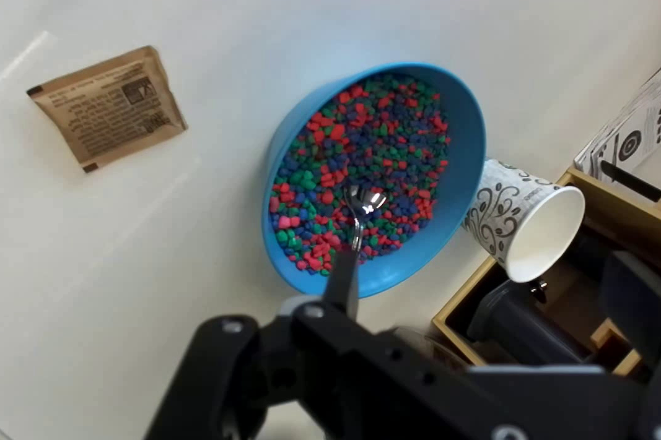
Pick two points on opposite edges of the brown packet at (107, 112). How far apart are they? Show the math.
Actual span ≈ 5.0 cm
Edge pixels: (89, 66), (124, 156)
Apparent span = sqrt((124 - 89)^2 + (156 - 66)^2) = 97 px
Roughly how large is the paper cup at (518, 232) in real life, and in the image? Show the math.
Actual span ≈ 7.8 cm
Edge pixels: (505, 269), (538, 177)
Apparent span = sqrt((538 - 505)^2 + (269 - 177)^2) = 98 px
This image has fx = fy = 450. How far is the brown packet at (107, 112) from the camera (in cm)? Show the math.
Distance from the camera = focal length * actual span / apparent span = 450 * 5.0 / 97 = 23.2 cm
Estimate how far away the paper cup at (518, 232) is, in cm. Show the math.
Distance from the camera = focal length * actual span / apparent span = 450 * 7.8 / 98 = 35.8 cm
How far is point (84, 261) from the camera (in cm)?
27.7
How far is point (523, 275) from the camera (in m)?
0.377
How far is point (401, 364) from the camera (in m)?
0.089
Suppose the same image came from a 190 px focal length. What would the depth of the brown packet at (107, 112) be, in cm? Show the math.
Distance from the camera = focal length * actual span / apparent span = 190 * 5.0 / 97 = 9.8 cm
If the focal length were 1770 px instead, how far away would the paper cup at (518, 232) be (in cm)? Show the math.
Distance from the camera = focal length * actual span / apparent span = 1770 * 7.8 / 98 = 140.9 cm
